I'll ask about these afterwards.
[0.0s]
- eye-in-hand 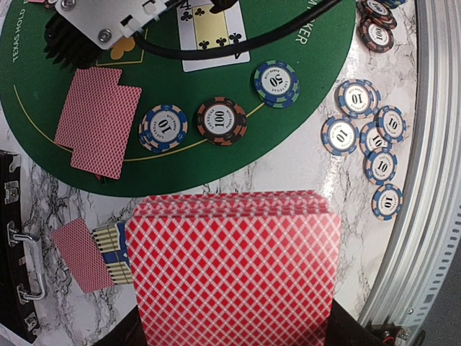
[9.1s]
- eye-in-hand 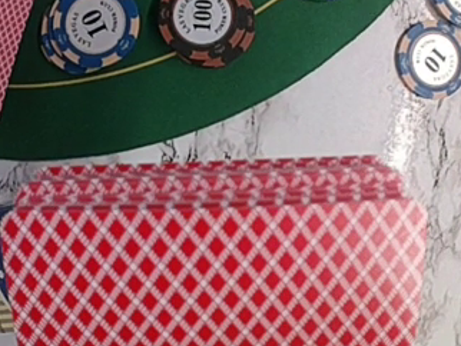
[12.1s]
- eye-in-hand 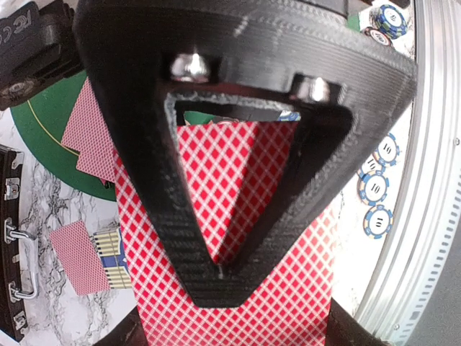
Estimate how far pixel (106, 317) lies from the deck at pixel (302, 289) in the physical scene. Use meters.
0.290 meters.
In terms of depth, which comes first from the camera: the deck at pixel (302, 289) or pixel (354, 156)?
Pixel (354, 156).
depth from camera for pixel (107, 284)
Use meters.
0.239 meters.
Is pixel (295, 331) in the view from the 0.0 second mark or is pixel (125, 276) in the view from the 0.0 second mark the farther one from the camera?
Pixel (125, 276) in the view from the 0.0 second mark.
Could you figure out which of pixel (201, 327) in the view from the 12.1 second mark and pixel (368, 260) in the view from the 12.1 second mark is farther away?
Pixel (368, 260) in the view from the 12.1 second mark.
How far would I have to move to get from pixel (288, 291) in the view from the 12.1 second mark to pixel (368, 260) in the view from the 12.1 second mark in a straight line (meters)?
0.232 meters.
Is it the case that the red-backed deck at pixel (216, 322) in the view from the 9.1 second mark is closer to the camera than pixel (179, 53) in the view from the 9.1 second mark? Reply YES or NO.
YES.
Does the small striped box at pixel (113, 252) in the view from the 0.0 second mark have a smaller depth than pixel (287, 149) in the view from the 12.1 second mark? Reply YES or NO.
NO.
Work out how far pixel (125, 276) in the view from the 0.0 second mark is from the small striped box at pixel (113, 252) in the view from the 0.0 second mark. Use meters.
0.029 meters.
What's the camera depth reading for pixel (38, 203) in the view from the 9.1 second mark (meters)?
0.065 meters.
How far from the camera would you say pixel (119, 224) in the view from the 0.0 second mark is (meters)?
0.212 meters.
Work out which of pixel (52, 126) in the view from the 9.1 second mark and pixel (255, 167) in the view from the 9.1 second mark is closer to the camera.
Pixel (255, 167) in the view from the 9.1 second mark.
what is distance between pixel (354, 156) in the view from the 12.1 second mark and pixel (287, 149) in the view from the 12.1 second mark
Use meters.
0.020 meters.
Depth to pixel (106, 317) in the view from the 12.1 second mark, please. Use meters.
0.242 meters.
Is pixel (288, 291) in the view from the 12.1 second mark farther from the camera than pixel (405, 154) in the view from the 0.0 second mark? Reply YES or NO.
NO.
